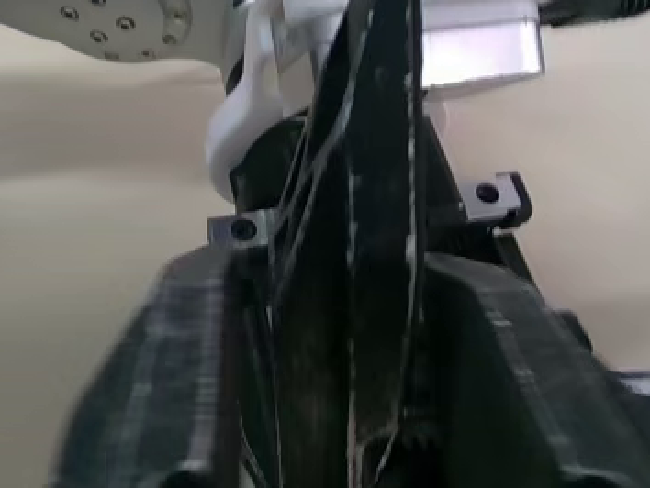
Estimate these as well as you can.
Q1. Where along the depth axis is pixel <210, 24>, counting from the camera? Tell me briefly.
A1. It's 20.7 cm away.

Q2. Where along the depth axis is pixel <522, 338>, counting from the camera? Tell me briefly.
A2. It's 7.5 cm away.

Q3. Where along the depth axis is pixel <232, 35>, counting from the camera? Tell me briefly.
A3. It's 20.5 cm away.

